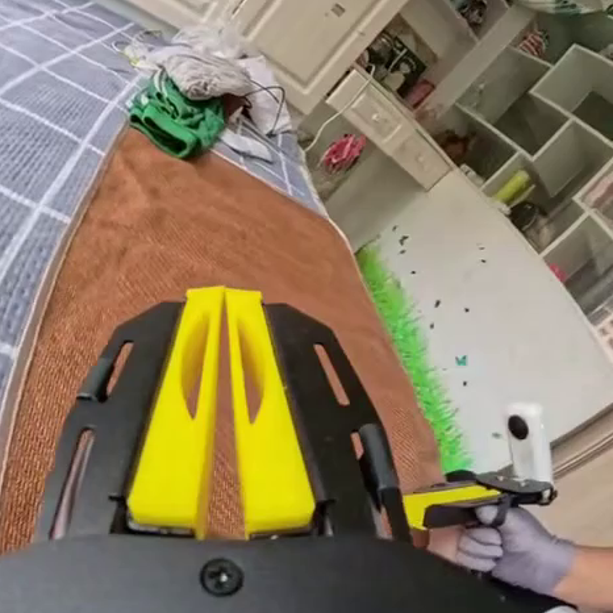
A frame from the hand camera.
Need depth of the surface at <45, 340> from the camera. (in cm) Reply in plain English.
In camera coordinates, the surface at <45, 340> has a depth of 33 centimetres.
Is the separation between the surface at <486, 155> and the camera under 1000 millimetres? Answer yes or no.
No.
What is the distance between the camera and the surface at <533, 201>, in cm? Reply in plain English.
The camera is separated from the surface at <533, 201> by 219 centimetres.
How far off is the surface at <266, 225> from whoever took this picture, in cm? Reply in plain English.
The estimated depth of the surface at <266, 225> from the camera is 89 centimetres.
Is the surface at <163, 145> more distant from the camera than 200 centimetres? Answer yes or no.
No.
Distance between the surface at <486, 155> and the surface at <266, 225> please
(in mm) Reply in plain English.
The actual distance between the surface at <486, 155> and the surface at <266, 225> is close to 2324 millimetres.
